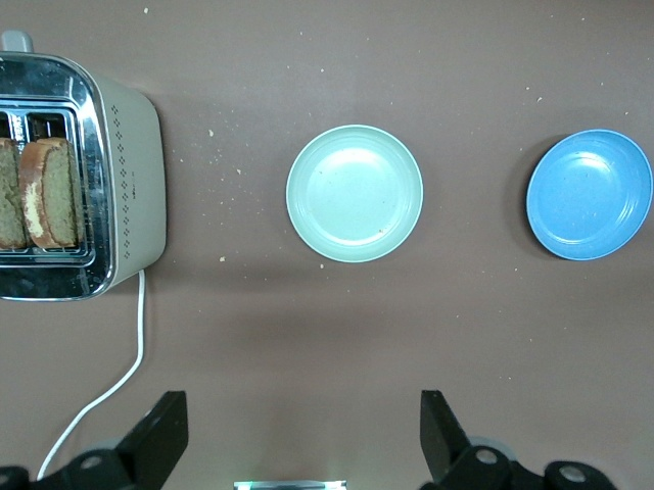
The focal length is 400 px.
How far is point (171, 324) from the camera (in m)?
0.617
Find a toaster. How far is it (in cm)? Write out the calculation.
Position in the image: (51, 97)
Edges: (82, 67), (82, 298)
Span in pixels = 298 - 67 = 231 px
Actual span ≈ 23.6 cm
Depth = focal length * actual span / span in pixels = 400 * 23.6 / 231 = 40.9 cm
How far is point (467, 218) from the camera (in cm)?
61.3
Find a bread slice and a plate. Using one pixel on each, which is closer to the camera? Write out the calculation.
Bread slice: at (12, 225), depth ≈ 38.9 cm
Plate: at (355, 181), depth ≈ 58.7 cm
Depths: 38.9 < 58.7
Closer to the camera: bread slice
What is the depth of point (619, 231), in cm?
61.4
